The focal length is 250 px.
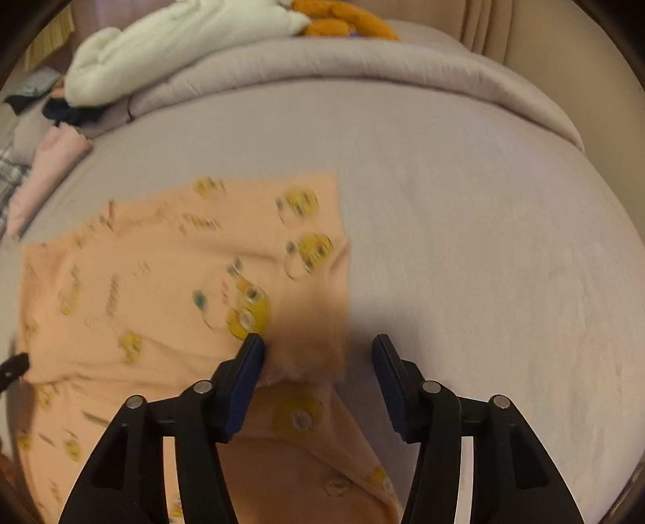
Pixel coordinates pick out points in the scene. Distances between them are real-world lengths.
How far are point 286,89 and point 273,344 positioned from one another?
0.38m

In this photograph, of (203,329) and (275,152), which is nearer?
(203,329)

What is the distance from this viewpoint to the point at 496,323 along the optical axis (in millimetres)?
123

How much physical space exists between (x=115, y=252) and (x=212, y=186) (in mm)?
98

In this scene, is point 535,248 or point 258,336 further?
point 535,248

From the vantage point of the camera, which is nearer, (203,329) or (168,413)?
(168,413)

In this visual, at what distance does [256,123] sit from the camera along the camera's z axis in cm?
24.4

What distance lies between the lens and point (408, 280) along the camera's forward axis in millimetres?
139

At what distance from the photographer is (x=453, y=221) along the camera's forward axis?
0.534ft

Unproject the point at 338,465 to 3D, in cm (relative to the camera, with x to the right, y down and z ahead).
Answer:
(0.7, 8.1, 8.5)

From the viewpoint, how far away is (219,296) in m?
0.13

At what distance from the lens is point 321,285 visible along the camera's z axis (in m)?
0.12

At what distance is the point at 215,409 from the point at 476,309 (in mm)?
143

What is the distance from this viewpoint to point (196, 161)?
0.689 ft

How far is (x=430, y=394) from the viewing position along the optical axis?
0.235ft

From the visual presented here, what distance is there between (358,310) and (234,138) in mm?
225

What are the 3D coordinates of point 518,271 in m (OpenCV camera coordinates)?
(0.143, -0.004, 0.140)

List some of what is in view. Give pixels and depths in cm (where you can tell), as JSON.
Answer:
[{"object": "white blanket", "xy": [173, 44]}, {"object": "rolled lilac duvet", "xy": [363, 68], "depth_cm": 30.3}, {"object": "orange plush", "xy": [343, 20]}]
